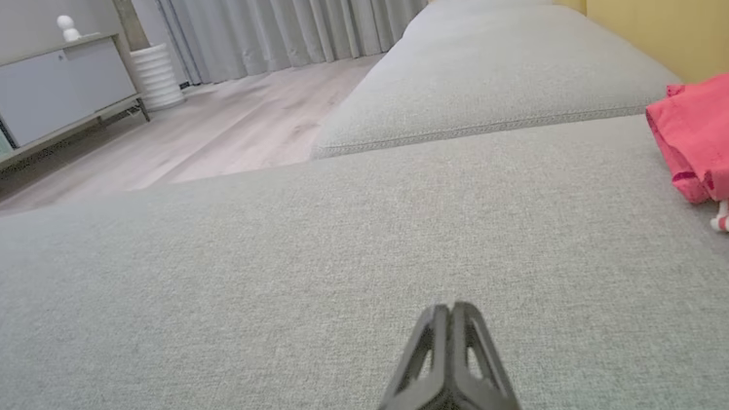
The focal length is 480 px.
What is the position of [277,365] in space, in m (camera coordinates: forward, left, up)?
(0.222, 0.040, -0.074)

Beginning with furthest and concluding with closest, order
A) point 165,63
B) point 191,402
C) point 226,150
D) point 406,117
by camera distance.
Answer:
point 165,63 → point 226,150 → point 406,117 → point 191,402

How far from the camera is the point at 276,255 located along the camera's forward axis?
30.7 centimetres

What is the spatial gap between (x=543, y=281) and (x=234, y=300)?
0.551ft

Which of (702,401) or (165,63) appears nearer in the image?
(702,401)

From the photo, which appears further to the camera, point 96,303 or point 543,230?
point 96,303

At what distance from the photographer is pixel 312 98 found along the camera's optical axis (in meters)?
2.76

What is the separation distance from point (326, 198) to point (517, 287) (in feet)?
0.61

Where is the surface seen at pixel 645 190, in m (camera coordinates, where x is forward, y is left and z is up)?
(0.279, -0.173, 0.011)

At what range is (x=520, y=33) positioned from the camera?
982mm

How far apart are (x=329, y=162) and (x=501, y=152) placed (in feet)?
0.55

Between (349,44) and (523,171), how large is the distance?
3648 mm

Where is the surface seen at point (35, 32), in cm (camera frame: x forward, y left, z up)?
(294.0, 171.7, 89.2)

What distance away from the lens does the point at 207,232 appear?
36.7cm

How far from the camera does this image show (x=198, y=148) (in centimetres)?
227.5

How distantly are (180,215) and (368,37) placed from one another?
11.672 ft

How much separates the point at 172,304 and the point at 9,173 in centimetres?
286.9

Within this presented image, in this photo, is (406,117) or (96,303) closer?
(96,303)

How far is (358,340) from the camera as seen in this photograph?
222 mm

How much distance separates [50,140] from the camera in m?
2.48

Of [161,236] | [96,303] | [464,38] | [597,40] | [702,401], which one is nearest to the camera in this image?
[702,401]

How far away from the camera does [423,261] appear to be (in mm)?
263

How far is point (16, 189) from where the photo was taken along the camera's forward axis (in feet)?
7.69
